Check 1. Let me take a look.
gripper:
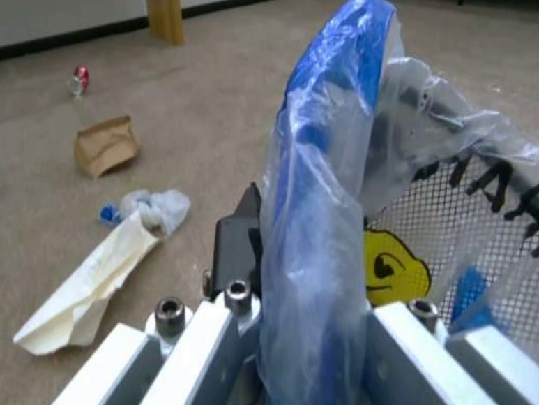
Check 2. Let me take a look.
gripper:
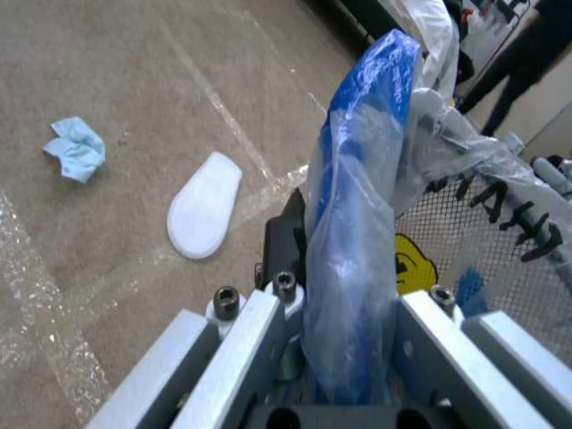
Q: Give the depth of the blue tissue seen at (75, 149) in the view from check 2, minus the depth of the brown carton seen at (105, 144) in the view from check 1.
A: -362 mm
